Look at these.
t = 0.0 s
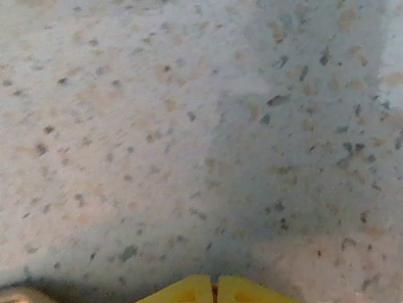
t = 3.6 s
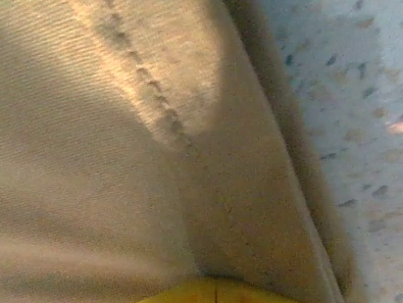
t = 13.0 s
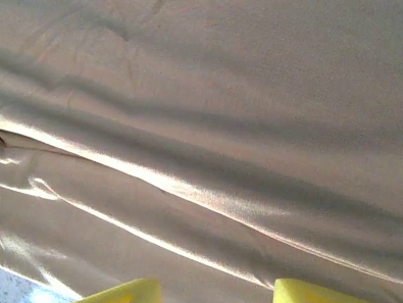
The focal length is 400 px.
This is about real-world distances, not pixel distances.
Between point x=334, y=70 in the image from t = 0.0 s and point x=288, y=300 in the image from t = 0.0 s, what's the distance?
Around 5 centimeters, point to point.

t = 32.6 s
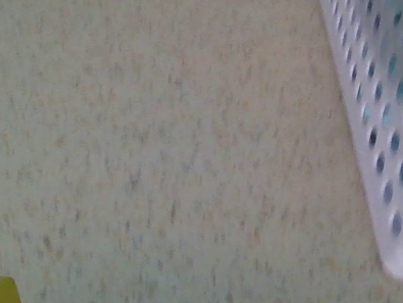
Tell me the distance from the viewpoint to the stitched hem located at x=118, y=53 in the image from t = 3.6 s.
Roughly 7 centimeters from the viewpoint.

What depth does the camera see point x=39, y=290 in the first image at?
13 centimeters from the camera.

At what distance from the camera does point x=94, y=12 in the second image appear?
Estimated at 7 centimeters.

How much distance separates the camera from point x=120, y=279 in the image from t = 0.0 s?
12 centimeters from the camera.

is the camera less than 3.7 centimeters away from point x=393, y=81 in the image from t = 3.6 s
no

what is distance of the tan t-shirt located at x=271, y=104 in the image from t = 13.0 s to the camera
Around 17 centimeters.

